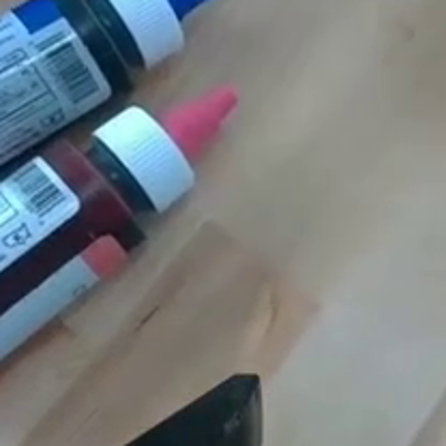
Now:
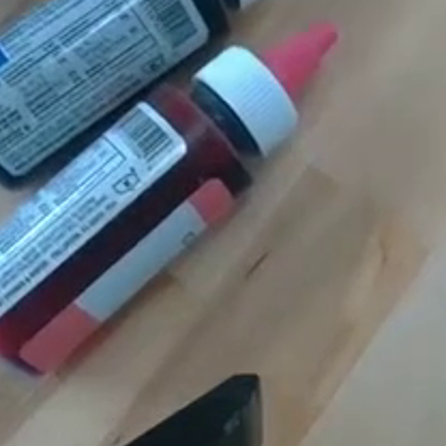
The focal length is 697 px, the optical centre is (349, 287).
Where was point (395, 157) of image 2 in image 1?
[290, 217]
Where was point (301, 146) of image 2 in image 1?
[197, 204]
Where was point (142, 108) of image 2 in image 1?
[37, 163]
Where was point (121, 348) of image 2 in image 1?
[6, 395]
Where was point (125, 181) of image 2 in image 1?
[15, 235]
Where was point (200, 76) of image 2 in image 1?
[98, 134]
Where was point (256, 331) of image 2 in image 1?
[144, 381]
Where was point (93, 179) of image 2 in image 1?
out of view
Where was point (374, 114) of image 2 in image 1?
[272, 175]
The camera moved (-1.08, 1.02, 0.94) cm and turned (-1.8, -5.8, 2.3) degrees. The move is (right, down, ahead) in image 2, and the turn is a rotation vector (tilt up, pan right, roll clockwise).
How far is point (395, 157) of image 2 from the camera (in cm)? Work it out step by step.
In image 1: (290, 217)
Lens distortion: small
With the camera's turn undone = (290, 217) rotated by (1.8, 5.8, -2.3) degrees = (357, 196)
Disparity in y = 196 - 157 = 39 px
Pixels from centre = 196 - 287 = -91 px
Depth = (focal length * move down - pixels from centre * move ahead) / disparity = (697 * 1.02 - (-91) * 0.94) / 39 = (710.94 - (-85.54)) / 39 = 796.48 / 39 = 20.4 cm
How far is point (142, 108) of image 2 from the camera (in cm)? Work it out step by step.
In image 1: (37, 163)
Lens distortion: small
With the camera's turn undone = (37, 163) rotated by (1.8, 5.8, -2.3) degrees = (112, 156)
Disparity in y = 156 - 108 = 48 px
Pixels from centre = 156 - 287 = -131 px
Depth = (focal length * move down - pixels from centre * move ahead) / disparity = (697 * 1.02 - (-131) * 0.94) / 48 = (710.94 - (-123.14)) / 48 = 834.08 / 48 = 17.4 cm
